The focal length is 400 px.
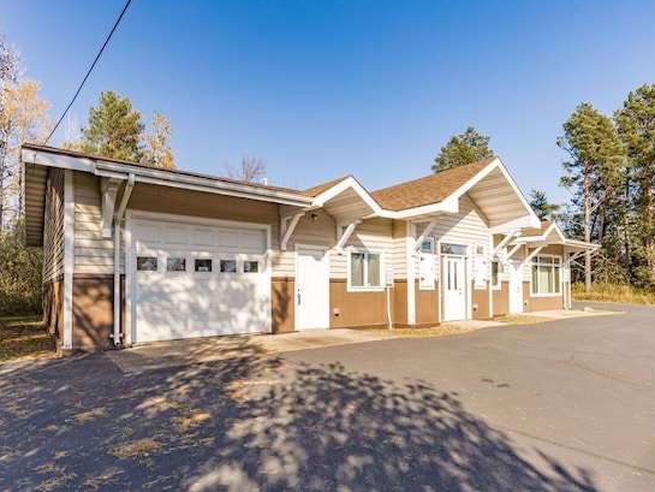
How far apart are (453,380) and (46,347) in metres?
7.67

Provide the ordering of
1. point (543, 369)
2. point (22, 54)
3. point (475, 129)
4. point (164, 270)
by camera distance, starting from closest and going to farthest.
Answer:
point (543, 369) < point (164, 270) < point (22, 54) < point (475, 129)

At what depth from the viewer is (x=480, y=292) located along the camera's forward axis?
43.0ft

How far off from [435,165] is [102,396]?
34116 mm

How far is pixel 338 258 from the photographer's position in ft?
32.9

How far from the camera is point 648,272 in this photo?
83.0 ft

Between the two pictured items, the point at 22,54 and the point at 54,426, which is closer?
the point at 54,426

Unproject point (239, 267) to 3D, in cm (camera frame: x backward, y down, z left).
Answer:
(-848, 47, 189)

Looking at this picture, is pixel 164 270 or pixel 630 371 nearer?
pixel 630 371

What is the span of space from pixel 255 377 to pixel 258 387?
1.65 feet

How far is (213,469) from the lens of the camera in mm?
2620

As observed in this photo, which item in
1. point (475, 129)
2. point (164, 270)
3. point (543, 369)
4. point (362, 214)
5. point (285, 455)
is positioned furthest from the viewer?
point (475, 129)

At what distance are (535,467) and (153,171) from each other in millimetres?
6187

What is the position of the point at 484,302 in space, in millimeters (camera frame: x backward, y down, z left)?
(-13218, 1833, -5075)

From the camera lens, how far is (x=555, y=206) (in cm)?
3336

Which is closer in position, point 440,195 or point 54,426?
point 54,426

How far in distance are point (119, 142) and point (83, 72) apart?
16408 mm

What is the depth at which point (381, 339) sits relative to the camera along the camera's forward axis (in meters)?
8.44

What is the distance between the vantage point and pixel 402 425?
11.7 feet

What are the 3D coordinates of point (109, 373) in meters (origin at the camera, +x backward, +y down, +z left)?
(-5.16, 1.70, 2.91)

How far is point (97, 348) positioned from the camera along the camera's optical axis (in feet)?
21.5

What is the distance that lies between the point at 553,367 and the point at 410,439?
389 cm

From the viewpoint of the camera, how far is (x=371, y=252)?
1063cm
